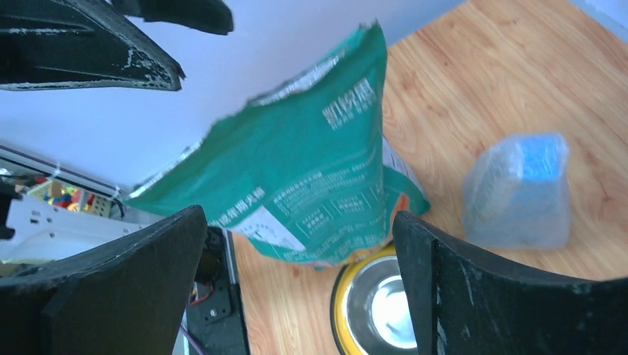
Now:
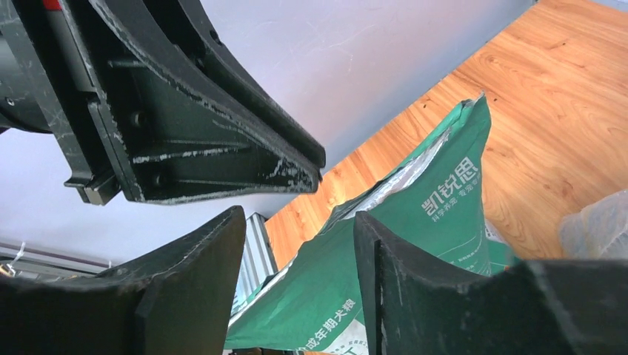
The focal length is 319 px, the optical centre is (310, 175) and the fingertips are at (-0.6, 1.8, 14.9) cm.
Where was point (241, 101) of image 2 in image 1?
out of view
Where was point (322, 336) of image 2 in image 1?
[234, 216]
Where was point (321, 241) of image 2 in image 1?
[230, 125]
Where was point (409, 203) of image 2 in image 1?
[312, 107]
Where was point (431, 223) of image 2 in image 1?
[330, 131]
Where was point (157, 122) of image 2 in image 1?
out of view
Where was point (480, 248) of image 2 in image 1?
[371, 163]
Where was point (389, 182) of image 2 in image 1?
[294, 83]
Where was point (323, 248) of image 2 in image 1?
[233, 133]
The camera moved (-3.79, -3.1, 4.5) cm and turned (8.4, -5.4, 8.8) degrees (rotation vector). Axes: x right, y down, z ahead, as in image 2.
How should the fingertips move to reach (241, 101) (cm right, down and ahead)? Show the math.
In image 1: out of view, so can't triangulate
Depth ~ 14.8 cm
Right of the camera = (x - centre x) * depth / focal length = (241 - 310) * 14.8 / 319 = -3.2 cm
Down from the camera = (y - centre y) * depth / focal length = (101 - 175) * 14.8 / 319 = -3.4 cm
From the fingertips = (right, down, depth) - fingertips = (-3.2, -3.4, 14.8) - (-0.6, 1.8, 14.9) = (-2.6, -5.2, -0.1) cm
Is that point where the fingertips would close? no
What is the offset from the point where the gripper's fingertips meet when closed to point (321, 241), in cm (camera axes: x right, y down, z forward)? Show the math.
In image 1: (230, 125)
Lens distortion: small
With the camera's turn undone = (230, 125) rotated by (-8.4, 5.4, -8.8) degrees = (259, 183)
Shift in x = 259 - 321 = -62 px
Pixels from centre = 259 - 310 = -51 px
Depth = (focal length * move right - pixels from centre * move ahead) / shift = (319 * (-3.79) - (-51) * 4.5) / (-62) = (-1209.01 - (-229.5)) / (-62) = -979.51 / (-62) = 15.8 cm
Right of the camera = (x - centre x) * depth / focal length = (321 - 310) * 15.8 / 319 = 0.5 cm
Down from the camera = (y - centre y) * depth / focal length = (241 - 175) * 15.8 / 319 = 3.3 cm
From the fingertips = (right, down, depth) - fingertips = (0.5, 3.3, 15.8) - (-0.6, 1.8, 14.9) = (1.1, 1.5, 0.9) cm
Is that point where the fingertips would close? maybe
